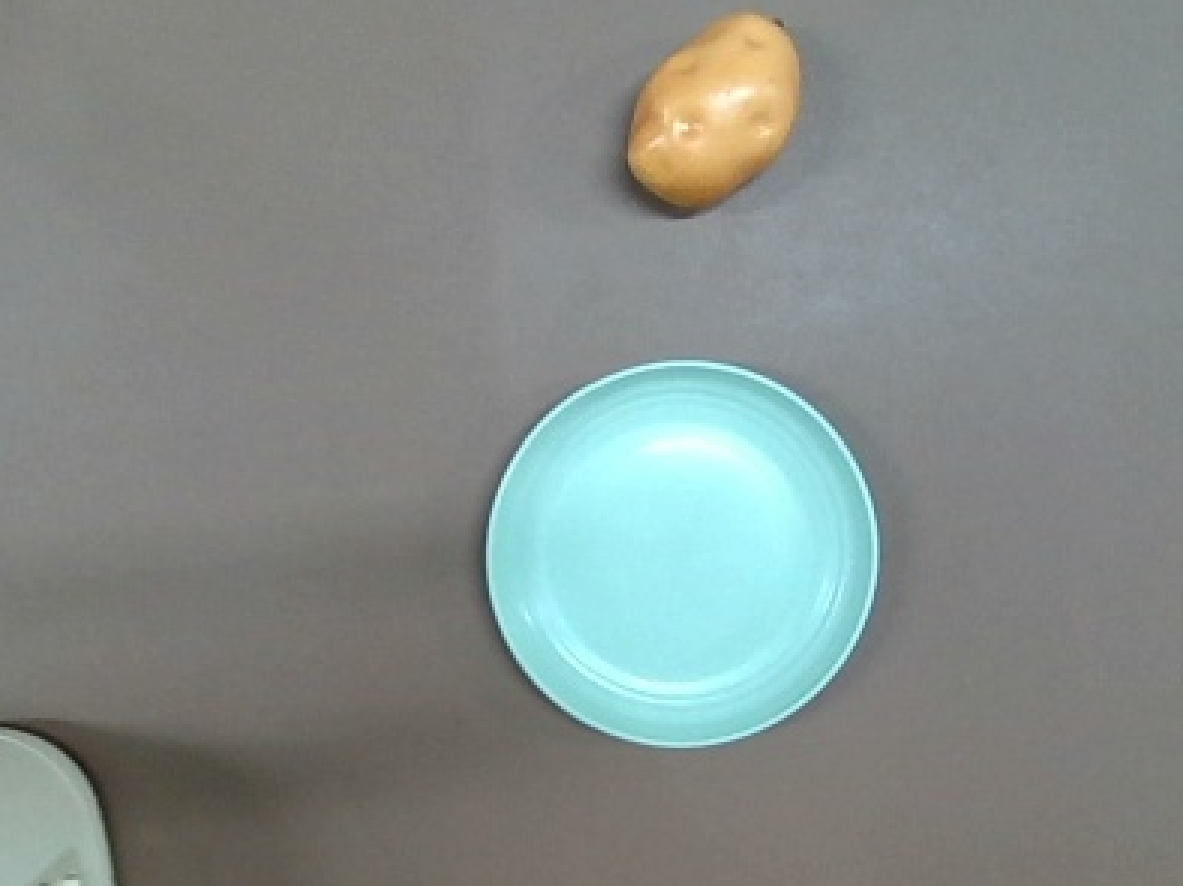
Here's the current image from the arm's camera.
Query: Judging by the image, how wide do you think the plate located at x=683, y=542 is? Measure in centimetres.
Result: 19.9 centimetres
